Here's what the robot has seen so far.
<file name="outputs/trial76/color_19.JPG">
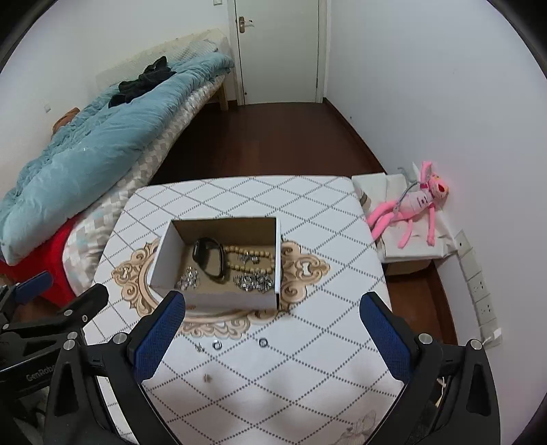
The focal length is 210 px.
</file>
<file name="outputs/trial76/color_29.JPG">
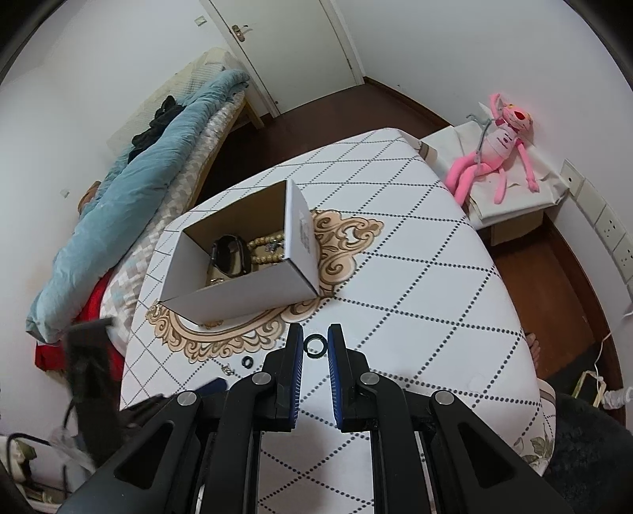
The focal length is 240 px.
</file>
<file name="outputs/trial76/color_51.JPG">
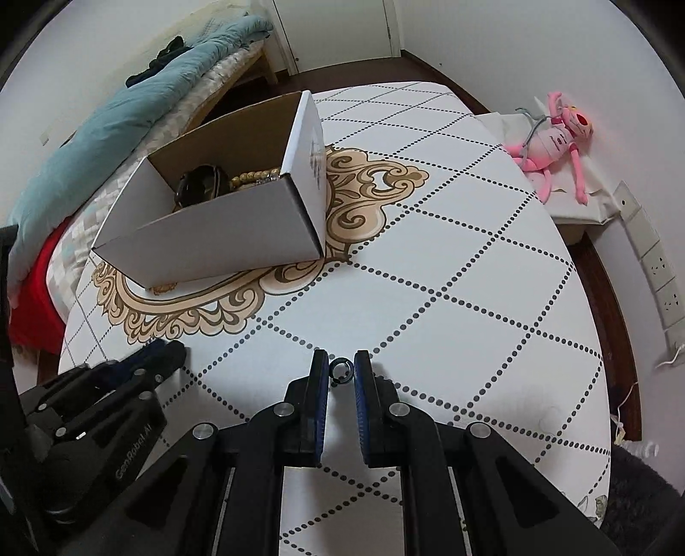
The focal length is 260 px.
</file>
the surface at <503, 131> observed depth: 53.2 cm
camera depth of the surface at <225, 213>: 12.4 cm
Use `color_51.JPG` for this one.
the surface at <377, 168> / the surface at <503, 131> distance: 63.8 cm
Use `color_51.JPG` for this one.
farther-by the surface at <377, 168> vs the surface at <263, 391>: 6.1 cm
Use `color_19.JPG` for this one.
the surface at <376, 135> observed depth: 107.2 cm
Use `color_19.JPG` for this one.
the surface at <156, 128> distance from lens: 58.3 cm
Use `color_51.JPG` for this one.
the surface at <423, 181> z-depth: 18.3 cm
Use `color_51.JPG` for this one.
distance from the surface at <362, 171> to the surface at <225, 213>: 12.2 cm
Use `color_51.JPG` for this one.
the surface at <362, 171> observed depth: 20.0 cm
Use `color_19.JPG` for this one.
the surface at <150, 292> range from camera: 30.7 cm
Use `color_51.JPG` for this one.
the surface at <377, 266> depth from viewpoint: 15.8 cm
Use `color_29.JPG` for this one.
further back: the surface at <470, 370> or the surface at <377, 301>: The surface at <377, 301>
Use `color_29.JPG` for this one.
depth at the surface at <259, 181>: 42.5 cm
